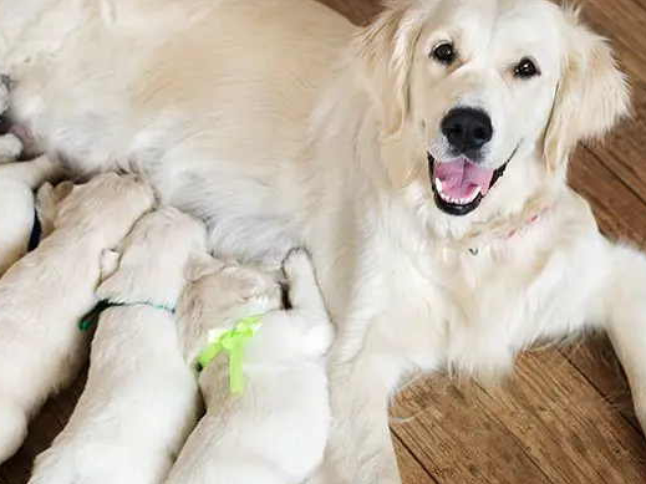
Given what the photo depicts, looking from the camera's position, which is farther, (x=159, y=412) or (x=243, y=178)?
(x=243, y=178)

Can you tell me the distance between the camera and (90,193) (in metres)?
2.38

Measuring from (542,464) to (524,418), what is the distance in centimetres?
10

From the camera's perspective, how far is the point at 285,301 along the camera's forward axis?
2375mm

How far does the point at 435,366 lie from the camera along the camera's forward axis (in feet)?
7.93

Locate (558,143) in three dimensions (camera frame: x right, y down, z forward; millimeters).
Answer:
(371, -156, 2215)

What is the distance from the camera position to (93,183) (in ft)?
7.93

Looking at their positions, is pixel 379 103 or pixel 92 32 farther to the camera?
pixel 92 32

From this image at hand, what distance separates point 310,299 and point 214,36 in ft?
1.89

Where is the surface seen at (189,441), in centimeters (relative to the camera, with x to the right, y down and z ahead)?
(-20, 30, 206)

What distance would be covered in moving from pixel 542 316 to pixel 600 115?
39 centimetres

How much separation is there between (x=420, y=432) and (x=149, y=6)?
978 millimetres

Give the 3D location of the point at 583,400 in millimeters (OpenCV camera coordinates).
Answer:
(449, 274, 2416)

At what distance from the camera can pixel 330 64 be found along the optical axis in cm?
251

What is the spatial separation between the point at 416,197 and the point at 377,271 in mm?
147

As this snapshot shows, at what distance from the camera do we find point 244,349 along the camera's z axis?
214 centimetres

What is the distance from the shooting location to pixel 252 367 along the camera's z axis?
2127mm

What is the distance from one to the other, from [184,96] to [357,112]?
0.39 m

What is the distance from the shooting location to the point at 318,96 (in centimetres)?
249

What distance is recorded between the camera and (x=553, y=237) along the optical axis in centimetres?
236

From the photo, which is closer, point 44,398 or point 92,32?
point 44,398
